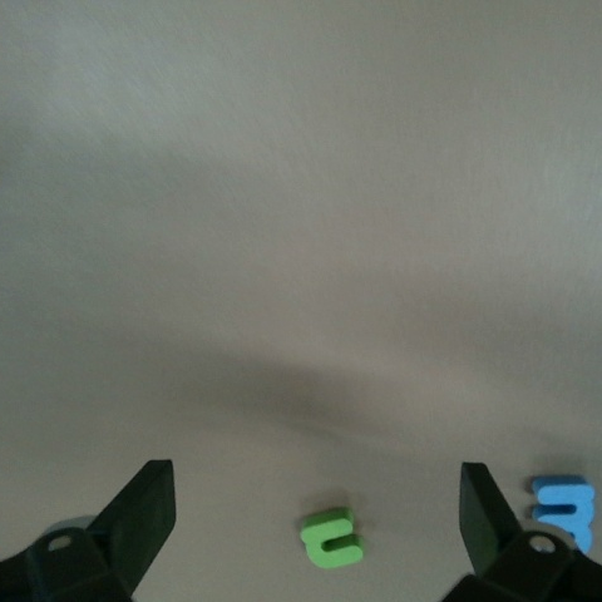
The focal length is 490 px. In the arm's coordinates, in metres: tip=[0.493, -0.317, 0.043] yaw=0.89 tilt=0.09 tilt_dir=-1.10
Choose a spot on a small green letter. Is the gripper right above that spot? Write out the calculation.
Small green letter: at (332, 537)
Where the gripper would land: (327, 431)
Gap right in the image ≈ 0.002 m
Gap up in the image ≈ -0.049 m
Image right, in the arm's axes = (cos(yaw), sin(yaw)) = (cos(0.89), sin(0.89)) = (0.629, 0.777)
Image up, in the arm's axes = (-sin(yaw), cos(yaw)) = (-0.777, 0.629)
Move = gap right * image right + gap up * image up = 0.002 * (0.629, 0.777) + (-0.049) * (-0.777, 0.629) = (0.039, -0.029) m
New position = tip + move = (0.493, -0.317) + (0.039, -0.029) = (0.532, -0.346) m
Length of the move = sqrt(0.039^2 + (-0.029)^2) = 0.049 m
Lined up (within 0.02 m)? 0.049 >= 0.02, so no
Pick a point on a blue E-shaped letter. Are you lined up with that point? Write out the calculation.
Blue E-shaped letter: at (565, 511)
Where the gripper would land: (327, 431)
Gap right in the image ≈ 0.103 m
Gap up in the image ≈ -0.037 m
Image right, in the arm's axes = (cos(yaw), sin(yaw)) = (cos(0.89), sin(0.89)) = (0.629, 0.777)
Image up, in the arm's axes = (-sin(yaw), cos(yaw)) = (-0.777, 0.629)
Move = gap right * image right + gap up * image up = 0.103 * (0.629, 0.777) + (-0.037) * (-0.777, 0.629) = (0.094, 0.057) m
New position = tip + move = (0.493, -0.317) + (0.094, 0.057) = (0.587, -0.260) m
Length of the move = sqrt(0.094^2 + 0.057^2) = 0.110 m
Lined up (within 0.02 m)? 0.110 >= 0.02, so no
